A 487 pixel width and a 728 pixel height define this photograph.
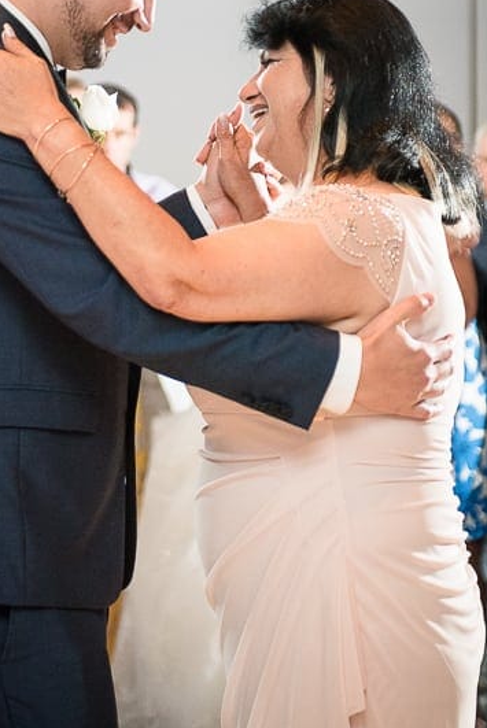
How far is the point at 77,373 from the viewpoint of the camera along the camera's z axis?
2.03 m

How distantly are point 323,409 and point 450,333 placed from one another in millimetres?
240

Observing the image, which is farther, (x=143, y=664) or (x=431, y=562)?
(x=143, y=664)

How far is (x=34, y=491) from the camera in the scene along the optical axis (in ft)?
6.54

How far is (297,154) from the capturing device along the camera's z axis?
87.6 inches

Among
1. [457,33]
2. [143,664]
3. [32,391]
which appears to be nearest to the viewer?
[32,391]

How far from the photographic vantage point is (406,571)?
6.98 feet

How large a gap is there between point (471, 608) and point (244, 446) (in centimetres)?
35

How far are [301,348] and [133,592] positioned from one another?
2353mm

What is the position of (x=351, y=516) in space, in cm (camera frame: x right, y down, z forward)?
(13, 19, 213)

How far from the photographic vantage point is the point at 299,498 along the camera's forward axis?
2152mm

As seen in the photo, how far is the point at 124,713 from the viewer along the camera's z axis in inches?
169

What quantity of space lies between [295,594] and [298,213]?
1.56 ft

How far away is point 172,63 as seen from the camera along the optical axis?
594 cm

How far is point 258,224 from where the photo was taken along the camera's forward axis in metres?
2.07

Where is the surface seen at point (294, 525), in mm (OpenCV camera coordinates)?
(63, 202, 2145)

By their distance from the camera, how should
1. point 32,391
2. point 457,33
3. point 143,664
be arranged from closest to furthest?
point 32,391, point 143,664, point 457,33

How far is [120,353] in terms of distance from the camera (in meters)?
1.98

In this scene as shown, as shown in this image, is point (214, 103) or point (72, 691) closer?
point (72, 691)

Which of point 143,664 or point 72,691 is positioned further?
point 143,664

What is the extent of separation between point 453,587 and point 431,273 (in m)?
0.40

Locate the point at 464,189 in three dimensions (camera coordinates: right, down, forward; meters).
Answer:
(0.30, -0.23, 2.28)

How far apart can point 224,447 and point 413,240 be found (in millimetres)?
385
